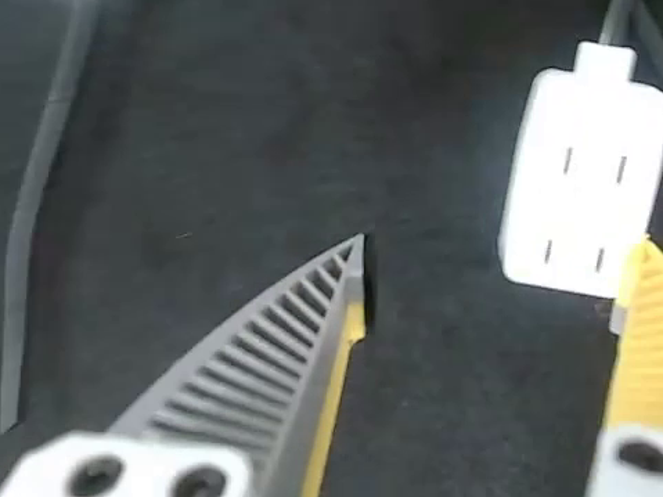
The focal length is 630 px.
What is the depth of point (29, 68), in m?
0.166
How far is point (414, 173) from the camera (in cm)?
16.4
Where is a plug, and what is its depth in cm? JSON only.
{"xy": [590, 152], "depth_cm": 14.0}
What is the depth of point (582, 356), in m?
0.172
